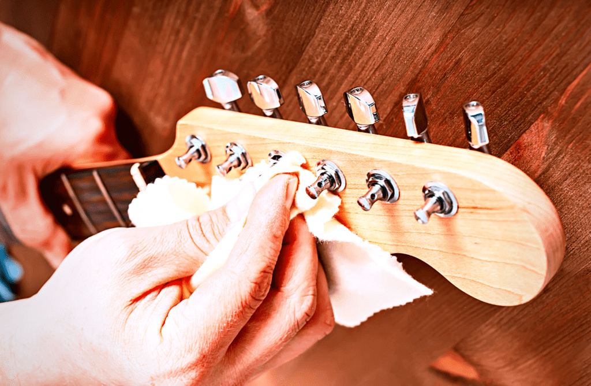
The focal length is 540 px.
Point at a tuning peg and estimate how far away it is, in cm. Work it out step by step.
Pixel: (475, 126)
Edge pixels: (470, 101), (482, 152)
Span in pixels = √((482 − 470)² + (152 − 101)²) = 52 px
Real span ≈ 2.1 cm
Distance = focal length × real span ÷ span in pixels = 540 × 2.1 ÷ 52 = 21.8 cm
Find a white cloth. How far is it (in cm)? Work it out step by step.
Pixel: (337, 244)
Edge pixels: (157, 179), (429, 293)
Span in pixels = √((429 − 157)² + (293 − 179)²) = 295 px
Real span ≈ 16.2 cm
Distance = focal length × real span ÷ span in pixels = 540 × 16.2 ÷ 295 = 29.7 cm
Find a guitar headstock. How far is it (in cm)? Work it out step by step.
Pixel: (456, 243)
Edge pixels: (180, 119), (562, 255)
Span in pixels = √((562 − 180)² + (255 − 119)²) = 405 px
Real span ≈ 18.4 cm
Distance = focal length × real span ÷ span in pixels = 540 × 18.4 ÷ 405 = 24.5 cm
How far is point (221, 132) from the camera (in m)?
0.318
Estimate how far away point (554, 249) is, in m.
0.220
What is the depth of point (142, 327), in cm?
26.5
